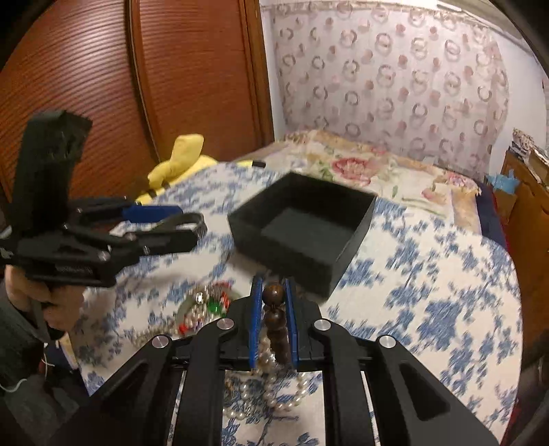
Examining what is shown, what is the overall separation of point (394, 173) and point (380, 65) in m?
1.20

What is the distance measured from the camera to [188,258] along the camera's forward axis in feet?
0.87

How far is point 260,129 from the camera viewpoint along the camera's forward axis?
131.7 cm

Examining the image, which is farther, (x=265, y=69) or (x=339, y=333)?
(x=265, y=69)

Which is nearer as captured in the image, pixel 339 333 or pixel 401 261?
pixel 339 333

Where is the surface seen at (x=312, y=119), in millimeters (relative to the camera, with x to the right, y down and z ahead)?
(401, -1163, 1954)

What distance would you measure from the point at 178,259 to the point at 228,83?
3.608ft

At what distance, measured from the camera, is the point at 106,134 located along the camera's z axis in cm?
57.3

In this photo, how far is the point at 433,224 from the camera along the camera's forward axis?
259 millimetres

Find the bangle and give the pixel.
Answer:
(187, 218)

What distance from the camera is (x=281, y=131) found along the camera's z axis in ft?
7.27

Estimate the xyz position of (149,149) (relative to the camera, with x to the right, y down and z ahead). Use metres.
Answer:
(-0.551, -0.364, 0.773)

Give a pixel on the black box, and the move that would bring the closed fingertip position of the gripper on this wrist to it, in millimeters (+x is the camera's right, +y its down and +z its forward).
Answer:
(285, 254), offset (10, -15, 65)

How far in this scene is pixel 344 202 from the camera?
10.34 inches

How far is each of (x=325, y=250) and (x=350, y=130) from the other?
1975mm

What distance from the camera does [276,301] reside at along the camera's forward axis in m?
0.11

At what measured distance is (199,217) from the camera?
0.18 metres

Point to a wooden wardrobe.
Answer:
[103,86]

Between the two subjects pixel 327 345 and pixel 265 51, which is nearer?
pixel 327 345

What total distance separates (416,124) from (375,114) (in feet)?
1.31

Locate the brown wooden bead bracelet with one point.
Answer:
(275, 323)
